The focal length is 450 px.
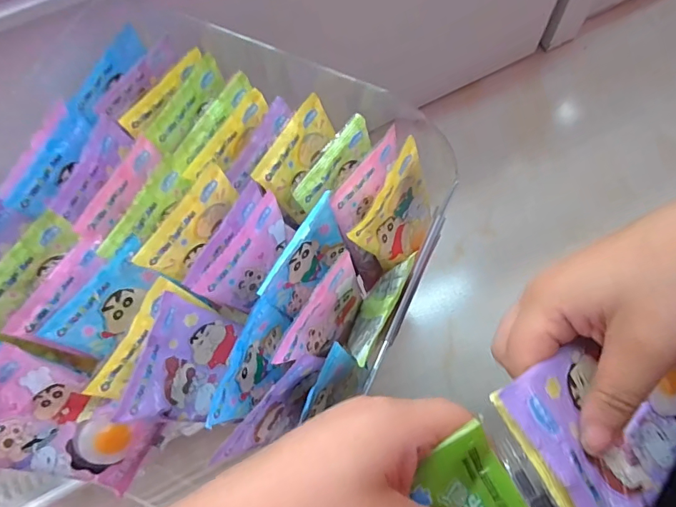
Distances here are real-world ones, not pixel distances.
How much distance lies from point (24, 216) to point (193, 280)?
125 millimetres

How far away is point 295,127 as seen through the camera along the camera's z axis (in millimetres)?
329

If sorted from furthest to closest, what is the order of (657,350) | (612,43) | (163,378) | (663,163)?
(612,43)
(663,163)
(163,378)
(657,350)

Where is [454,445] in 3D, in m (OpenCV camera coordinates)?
(0.045, 0.074, 0.165)

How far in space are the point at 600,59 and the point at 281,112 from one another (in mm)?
634

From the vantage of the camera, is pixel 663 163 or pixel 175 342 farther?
pixel 663 163

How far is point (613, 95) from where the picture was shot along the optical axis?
673 millimetres

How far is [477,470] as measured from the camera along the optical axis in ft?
0.548

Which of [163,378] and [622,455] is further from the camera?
[163,378]

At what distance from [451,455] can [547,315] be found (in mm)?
70

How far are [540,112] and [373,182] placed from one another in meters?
0.505

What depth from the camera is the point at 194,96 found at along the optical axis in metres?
0.342

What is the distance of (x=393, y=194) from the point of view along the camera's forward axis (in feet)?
0.993

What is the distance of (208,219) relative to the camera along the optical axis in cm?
31.4

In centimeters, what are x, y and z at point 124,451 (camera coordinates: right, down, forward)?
(-15.5, 14.6, 34.5)

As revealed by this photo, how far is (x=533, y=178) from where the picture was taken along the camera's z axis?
66.9cm

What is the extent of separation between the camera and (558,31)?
695 mm

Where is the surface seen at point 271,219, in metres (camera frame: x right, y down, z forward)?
(-0.043, -0.023, 0.310)

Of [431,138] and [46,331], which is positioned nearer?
[46,331]

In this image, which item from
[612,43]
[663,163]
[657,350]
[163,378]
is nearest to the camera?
[657,350]

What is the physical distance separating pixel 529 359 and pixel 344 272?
13.4cm

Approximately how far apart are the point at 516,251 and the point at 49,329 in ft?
1.844

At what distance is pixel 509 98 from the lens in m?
0.708
